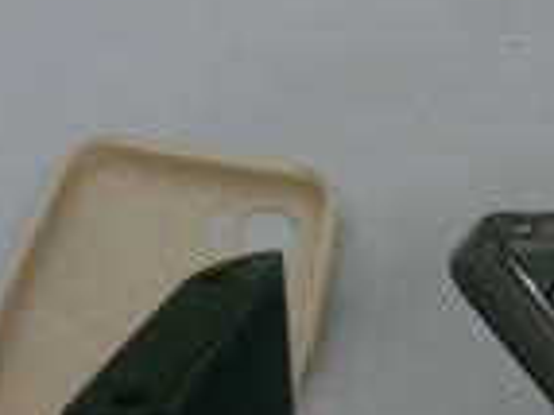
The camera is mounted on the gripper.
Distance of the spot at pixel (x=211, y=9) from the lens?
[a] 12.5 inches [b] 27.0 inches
[a]
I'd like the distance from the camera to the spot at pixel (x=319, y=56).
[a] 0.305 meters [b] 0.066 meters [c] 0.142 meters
[a]
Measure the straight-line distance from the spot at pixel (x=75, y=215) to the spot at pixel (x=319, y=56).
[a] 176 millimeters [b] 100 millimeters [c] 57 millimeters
[b]
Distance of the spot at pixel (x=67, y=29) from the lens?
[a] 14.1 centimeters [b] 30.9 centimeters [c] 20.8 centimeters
[b]
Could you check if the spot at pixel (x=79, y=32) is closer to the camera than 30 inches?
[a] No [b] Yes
[b]
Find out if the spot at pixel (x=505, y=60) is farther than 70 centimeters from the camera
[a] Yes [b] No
[b]
